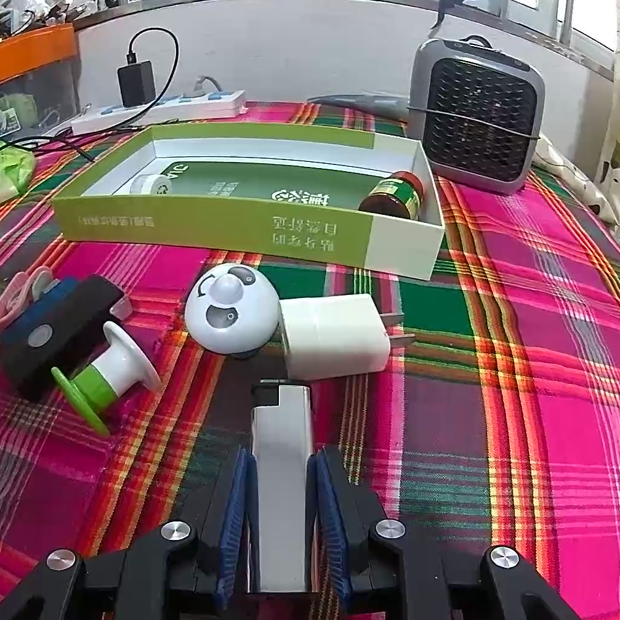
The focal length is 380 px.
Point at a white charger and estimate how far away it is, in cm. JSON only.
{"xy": [335, 335], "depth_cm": 14.1}
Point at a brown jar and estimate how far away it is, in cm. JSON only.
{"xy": [393, 196], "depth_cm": 18.7}
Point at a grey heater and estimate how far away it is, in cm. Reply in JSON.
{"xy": [476, 113], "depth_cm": 22.4}
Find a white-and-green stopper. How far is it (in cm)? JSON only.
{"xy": [107, 378], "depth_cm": 12.6}
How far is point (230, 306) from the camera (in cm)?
15.3
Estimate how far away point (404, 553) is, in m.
0.07
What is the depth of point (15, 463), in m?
0.12
